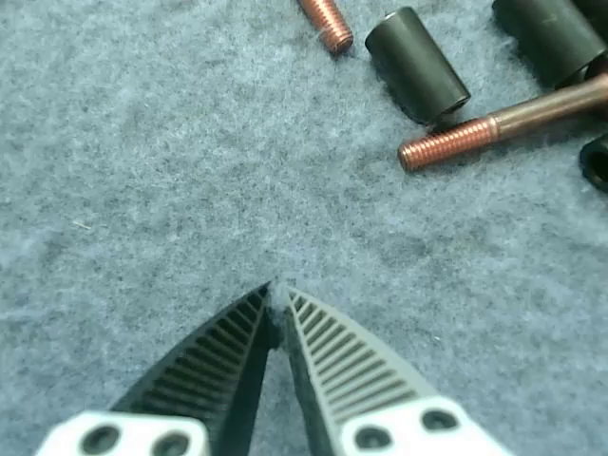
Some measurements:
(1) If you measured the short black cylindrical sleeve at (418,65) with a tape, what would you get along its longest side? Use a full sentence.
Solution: Physically, the short black cylindrical sleeve at (418,65) is about 3.5 centimetres in length.
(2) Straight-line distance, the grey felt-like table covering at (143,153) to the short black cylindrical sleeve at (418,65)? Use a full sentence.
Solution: The Euclidean distance from the grey felt-like table covering at (143,153) to the short black cylindrical sleeve at (418,65) measures 9.1 centimetres.
